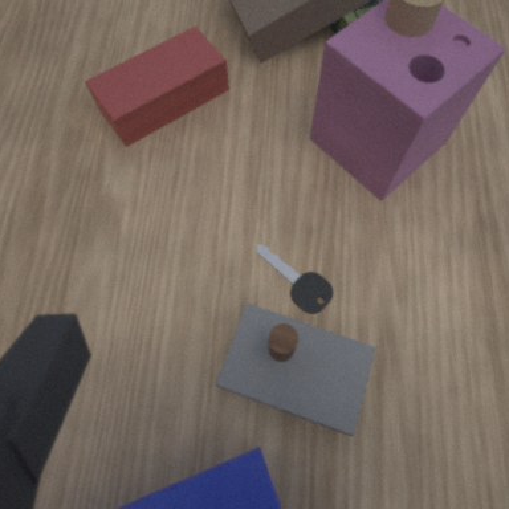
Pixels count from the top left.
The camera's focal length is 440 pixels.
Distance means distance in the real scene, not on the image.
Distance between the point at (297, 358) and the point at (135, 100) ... 18 centimeters
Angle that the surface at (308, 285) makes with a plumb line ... 90 degrees
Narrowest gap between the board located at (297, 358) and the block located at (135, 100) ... 13 centimeters
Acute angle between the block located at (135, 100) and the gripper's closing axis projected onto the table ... 34 degrees
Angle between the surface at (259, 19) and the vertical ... 72 degrees
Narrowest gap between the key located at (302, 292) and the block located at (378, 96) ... 6 centimeters
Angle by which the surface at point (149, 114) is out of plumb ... 0 degrees
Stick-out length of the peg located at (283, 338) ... 3 centimeters
